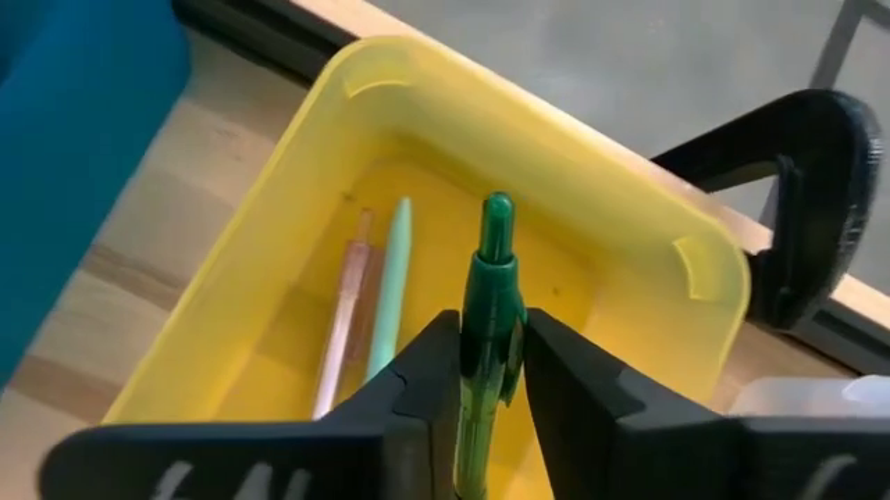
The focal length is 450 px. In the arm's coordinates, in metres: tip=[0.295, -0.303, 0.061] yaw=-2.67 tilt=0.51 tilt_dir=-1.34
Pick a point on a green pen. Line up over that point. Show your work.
Green pen: pixel (486, 313)
Going straight down, the gripper lands at: (496, 328)
Offset right in the picture: about -0.006 m
Offset up in the picture: about 0.004 m
Picture right, in the arm's axes = (cos(yaw), sin(yaw)) = (cos(-2.67), sin(-2.67)) = (-0.891, -0.454)
Picture up, in the arm's axes = (-sin(yaw), cos(yaw)) = (0.454, -0.891)
Move = offset right * picture right + offset up * picture up = -0.006 * (-0.891, -0.454) + 0.004 * (0.454, -0.891) = (0.007, -0.001) m
New position = tip + move = (0.295, -0.303) + (0.007, -0.001) = (0.302, -0.304) m
Distance to move = sqrt(0.007^2 + (-0.001)^2) = 0.007 m
Lined up already (within 0.02 m)? 0.007 < 0.02, so yes
